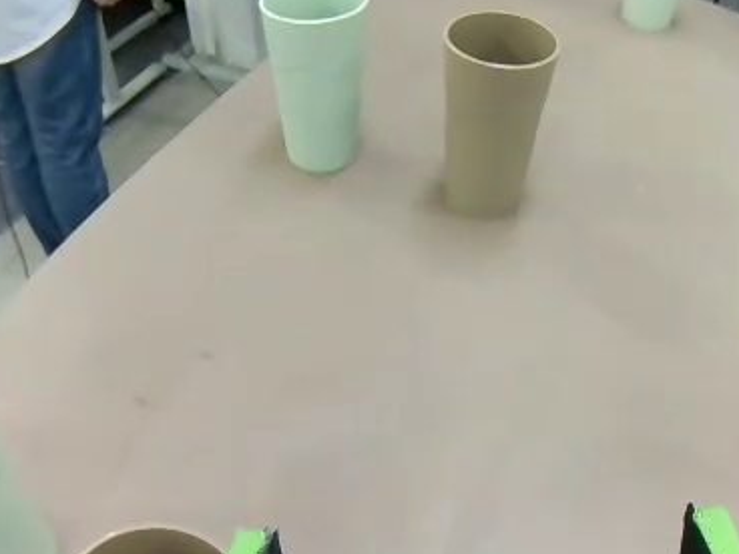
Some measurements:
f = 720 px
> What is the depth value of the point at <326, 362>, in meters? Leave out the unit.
0.526
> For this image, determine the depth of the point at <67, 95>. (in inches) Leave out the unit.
50.2
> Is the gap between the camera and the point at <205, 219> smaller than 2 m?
yep
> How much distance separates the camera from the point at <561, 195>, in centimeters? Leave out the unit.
65.1
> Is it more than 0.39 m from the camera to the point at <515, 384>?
yep
